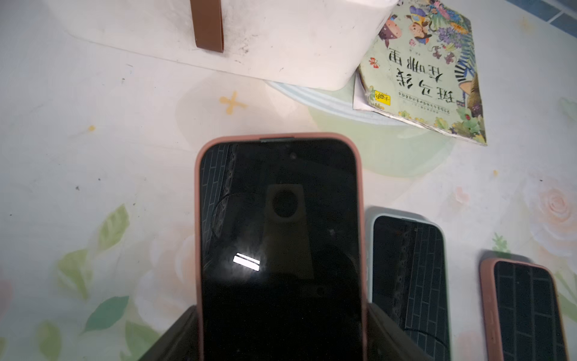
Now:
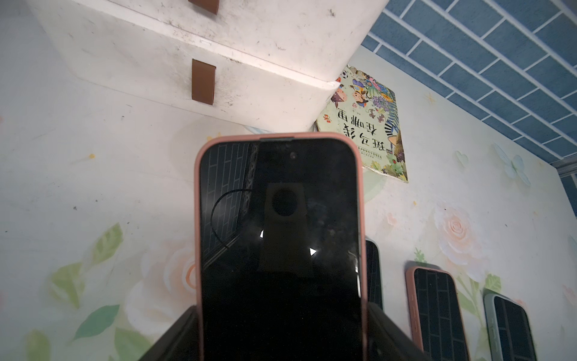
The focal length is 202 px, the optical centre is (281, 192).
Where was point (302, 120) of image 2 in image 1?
[340, 65]
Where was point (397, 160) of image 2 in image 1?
[471, 114]
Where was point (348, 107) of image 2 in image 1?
[403, 45]
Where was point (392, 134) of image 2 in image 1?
[465, 80]
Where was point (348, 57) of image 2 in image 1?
out of view
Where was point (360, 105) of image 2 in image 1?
[420, 42]
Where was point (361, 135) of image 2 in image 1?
[422, 83]
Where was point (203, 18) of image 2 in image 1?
out of view
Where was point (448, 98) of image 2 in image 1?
[552, 22]
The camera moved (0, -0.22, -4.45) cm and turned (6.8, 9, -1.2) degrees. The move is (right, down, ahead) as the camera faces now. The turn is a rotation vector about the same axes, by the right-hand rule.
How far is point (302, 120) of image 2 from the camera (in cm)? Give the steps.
Match in image 1: (340, 65)
Lens distortion: small, but non-square pixels can throw off triangulation
Depth ≈ 24.2 cm
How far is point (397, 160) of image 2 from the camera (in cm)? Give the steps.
Match in image 1: (471, 114)
Lens distortion: small
Without the rotation = (471, 114) rotated by (-6.8, -9, 1.2) degrees = (415, 151)
Disparity in x = 415 - 397 = 18 px
Pixels from centre = 415 - 281 = 134 px
Depth = (focal length × move right - pixels from centre × move ahead) / disparity = (202 × 0 - 134 × (-4.45)) / 18 = (0 - (-596.3)) / 18 = 596.3 / 18 = 33.1 cm
